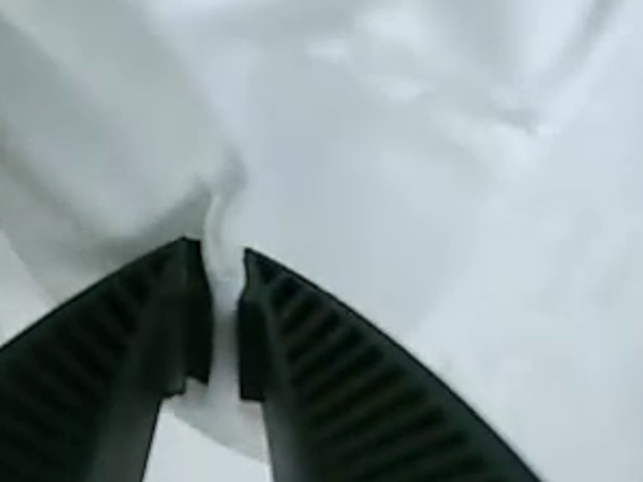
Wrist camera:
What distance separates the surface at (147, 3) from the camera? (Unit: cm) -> About 18.3 cm.
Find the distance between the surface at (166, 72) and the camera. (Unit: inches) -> About 7.2 in.
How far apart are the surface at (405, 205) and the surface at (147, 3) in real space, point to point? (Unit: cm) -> About 6.7 cm.
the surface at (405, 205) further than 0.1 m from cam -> Yes.
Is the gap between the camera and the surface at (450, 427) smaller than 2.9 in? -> No.
